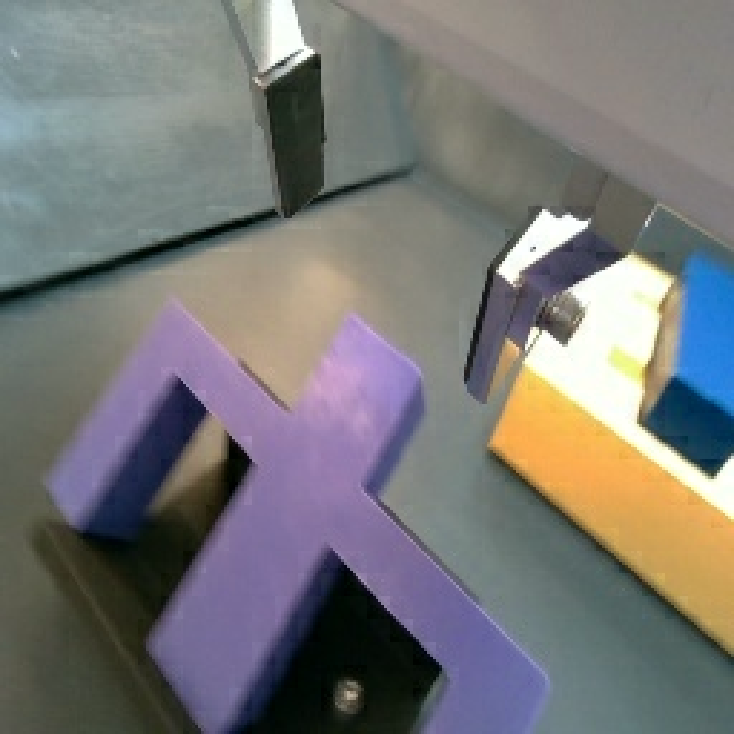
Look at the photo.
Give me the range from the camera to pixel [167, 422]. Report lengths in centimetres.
About 16.6 centimetres from the camera.
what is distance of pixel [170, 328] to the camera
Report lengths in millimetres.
Roughly 165 millimetres.
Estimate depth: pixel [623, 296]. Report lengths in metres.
Pixel [623, 296] sits about 0.343 metres away.
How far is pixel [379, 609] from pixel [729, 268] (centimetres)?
Looks like 44.6 centimetres.
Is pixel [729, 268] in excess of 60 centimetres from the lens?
no
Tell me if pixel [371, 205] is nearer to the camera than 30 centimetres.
no
